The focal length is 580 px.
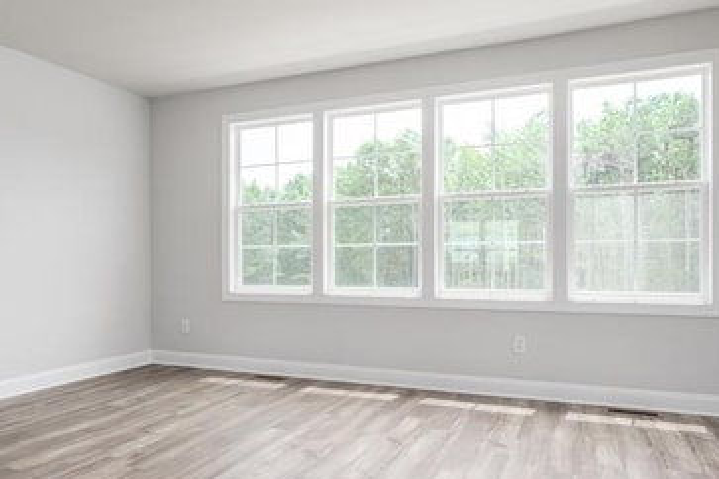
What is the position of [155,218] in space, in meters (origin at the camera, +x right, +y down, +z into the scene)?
(-2.16, -0.22, 5.96)

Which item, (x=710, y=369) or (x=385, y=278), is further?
(x=385, y=278)

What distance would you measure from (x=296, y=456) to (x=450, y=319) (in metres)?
2.13

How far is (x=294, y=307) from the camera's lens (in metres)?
5.37

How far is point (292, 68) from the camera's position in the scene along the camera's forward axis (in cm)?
523

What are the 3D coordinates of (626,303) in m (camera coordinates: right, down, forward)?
(1.89, 0.48, 4.37)

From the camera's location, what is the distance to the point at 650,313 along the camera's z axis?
4312mm

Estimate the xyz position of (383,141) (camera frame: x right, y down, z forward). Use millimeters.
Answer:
(184, -851, 5240)

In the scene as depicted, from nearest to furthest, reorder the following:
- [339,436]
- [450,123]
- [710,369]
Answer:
[339,436], [710,369], [450,123]

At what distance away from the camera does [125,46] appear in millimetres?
4538

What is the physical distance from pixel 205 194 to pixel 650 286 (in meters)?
3.96

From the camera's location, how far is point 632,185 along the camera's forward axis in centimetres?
447

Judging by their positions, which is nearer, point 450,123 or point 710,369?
point 710,369

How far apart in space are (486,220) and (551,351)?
1.14m

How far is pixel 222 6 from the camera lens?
391cm

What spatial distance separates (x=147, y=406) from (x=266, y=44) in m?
2.92

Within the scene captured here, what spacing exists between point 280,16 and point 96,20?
1301 mm

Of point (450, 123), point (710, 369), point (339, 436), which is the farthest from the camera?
point (450, 123)

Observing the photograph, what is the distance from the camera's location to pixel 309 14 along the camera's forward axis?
4099mm

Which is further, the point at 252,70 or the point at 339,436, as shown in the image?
the point at 252,70

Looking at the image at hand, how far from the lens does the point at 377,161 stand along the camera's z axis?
17.2 ft

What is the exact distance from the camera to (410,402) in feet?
14.3

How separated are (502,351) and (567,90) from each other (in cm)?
204
